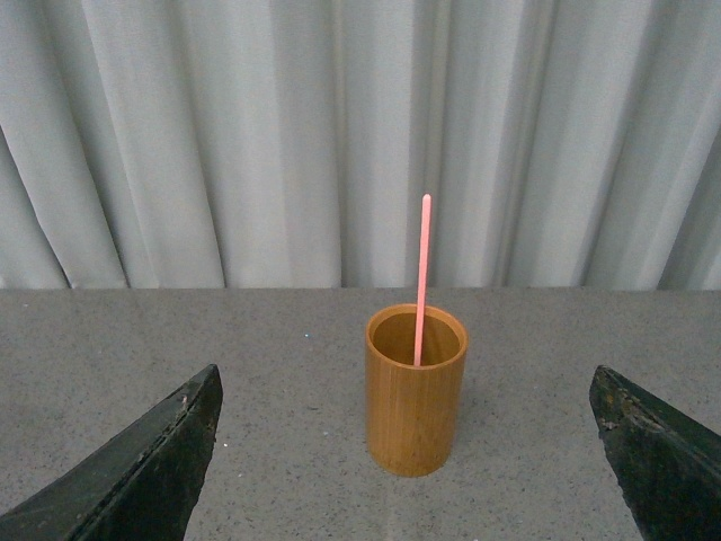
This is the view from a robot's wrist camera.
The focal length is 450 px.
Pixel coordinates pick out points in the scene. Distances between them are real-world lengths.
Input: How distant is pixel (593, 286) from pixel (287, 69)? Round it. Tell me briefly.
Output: Just about 0.54m.
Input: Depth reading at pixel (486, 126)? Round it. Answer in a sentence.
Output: I'd estimate 0.56m.
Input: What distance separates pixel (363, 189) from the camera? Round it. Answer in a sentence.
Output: I'd estimate 0.61m.
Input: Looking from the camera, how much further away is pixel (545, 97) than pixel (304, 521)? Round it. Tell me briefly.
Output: Something like 0.21m.
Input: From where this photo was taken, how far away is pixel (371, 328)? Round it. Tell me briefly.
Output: Roughly 0.36m from the viewpoint.
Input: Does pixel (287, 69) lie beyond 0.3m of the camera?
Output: Yes.
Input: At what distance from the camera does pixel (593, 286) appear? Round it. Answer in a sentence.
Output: I'd estimate 0.69m.
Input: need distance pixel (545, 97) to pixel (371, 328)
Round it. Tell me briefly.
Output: Looks like 0.40m.
